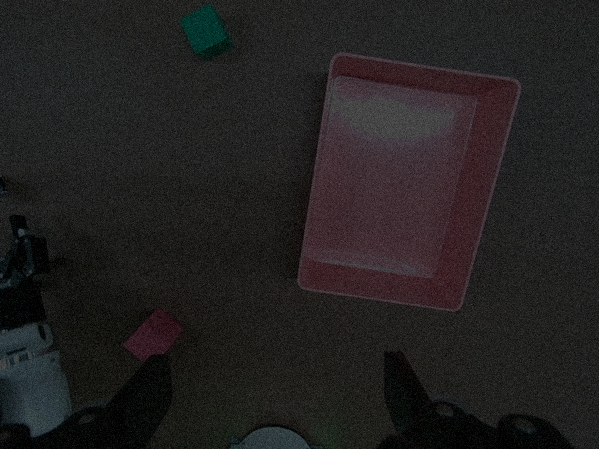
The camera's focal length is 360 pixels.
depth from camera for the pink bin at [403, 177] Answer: 0.579m, roughly.
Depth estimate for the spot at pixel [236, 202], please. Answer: The spot at pixel [236, 202] sits about 0.603m away.
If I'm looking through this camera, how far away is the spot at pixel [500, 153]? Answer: The camera is 0.474m from the spot at pixel [500, 153].
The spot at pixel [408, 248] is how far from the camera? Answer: That's 0.608m.
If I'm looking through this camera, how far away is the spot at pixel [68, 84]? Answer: 0.569m from the camera.
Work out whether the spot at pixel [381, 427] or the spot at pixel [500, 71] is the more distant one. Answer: Probably the spot at pixel [381, 427].
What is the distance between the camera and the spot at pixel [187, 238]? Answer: Its depth is about 0.621m.
